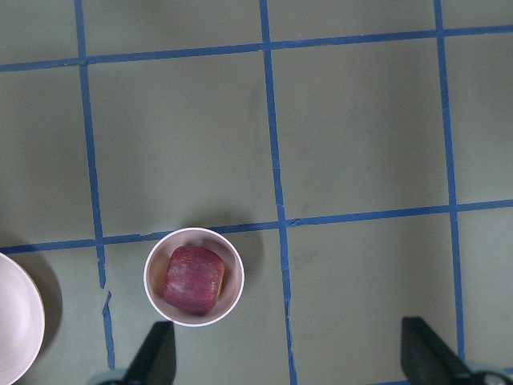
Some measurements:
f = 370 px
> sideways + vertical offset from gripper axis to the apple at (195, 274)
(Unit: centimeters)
9.0 cm to the left, 6.9 cm down
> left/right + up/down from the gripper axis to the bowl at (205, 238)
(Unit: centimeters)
8.2 cm to the left, 3.2 cm down
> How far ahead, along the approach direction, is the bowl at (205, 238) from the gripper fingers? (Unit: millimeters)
313 mm
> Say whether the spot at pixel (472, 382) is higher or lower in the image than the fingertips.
lower
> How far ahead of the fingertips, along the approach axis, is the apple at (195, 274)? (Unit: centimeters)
28.0 cm
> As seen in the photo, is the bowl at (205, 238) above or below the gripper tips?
above
